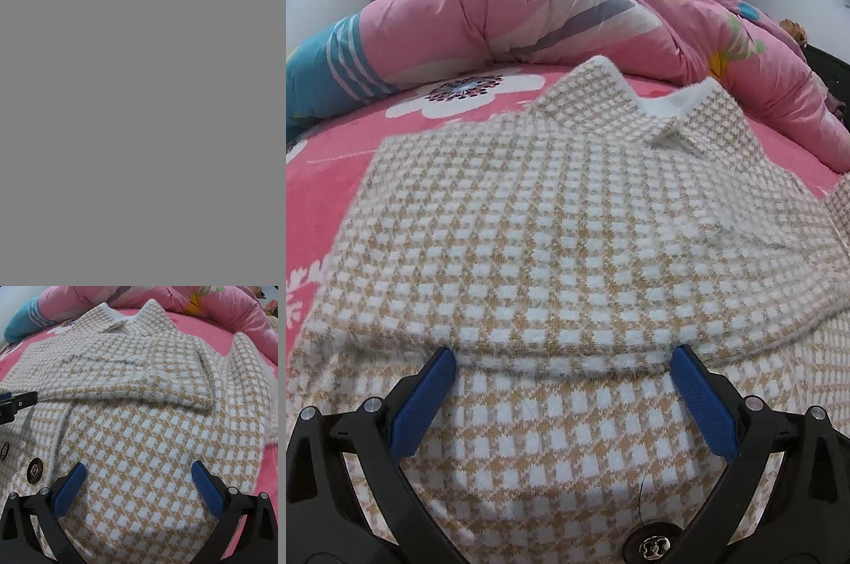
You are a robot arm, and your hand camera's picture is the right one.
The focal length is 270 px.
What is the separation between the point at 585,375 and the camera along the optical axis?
0.103m

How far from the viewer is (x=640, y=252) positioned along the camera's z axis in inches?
4.86

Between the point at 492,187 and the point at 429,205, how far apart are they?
0.127 ft

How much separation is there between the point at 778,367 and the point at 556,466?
0.118m

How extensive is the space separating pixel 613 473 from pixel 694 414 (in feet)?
0.128

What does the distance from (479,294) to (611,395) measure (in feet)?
0.227

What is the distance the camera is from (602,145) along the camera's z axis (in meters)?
0.174

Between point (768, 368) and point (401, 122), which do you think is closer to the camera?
point (768, 368)

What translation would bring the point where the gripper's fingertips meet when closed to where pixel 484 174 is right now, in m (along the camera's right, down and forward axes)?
(-0.049, -0.099, 0.020)

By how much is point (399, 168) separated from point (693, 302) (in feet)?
0.655

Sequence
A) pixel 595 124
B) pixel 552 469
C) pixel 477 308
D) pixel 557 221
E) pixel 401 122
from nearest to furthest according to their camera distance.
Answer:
1. pixel 552 469
2. pixel 477 308
3. pixel 557 221
4. pixel 595 124
5. pixel 401 122

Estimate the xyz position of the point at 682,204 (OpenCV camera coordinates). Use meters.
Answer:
(0.071, -0.047, 0.148)

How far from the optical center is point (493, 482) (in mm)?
79

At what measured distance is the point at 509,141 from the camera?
165 millimetres

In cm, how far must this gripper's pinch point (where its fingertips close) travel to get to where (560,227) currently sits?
5.9

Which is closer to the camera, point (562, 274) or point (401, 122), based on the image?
point (562, 274)

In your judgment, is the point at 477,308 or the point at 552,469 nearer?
the point at 552,469

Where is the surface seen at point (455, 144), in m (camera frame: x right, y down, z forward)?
(-0.079, -0.097, 0.159)

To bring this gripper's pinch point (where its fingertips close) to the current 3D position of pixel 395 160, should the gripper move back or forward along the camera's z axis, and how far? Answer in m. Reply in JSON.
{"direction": "forward", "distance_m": 0.021}

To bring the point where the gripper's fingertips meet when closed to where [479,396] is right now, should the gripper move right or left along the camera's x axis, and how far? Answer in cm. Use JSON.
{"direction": "left", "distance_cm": 3.3}

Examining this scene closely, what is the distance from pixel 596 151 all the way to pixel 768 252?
5.42 inches

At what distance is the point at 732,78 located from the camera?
0.331 metres

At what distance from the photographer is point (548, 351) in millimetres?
100

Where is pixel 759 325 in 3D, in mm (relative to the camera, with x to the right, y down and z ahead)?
(93, 21, 104)

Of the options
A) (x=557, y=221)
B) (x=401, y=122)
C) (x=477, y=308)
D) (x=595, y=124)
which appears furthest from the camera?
(x=401, y=122)

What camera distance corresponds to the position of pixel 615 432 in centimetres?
9.2

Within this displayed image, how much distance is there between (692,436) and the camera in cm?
8.9
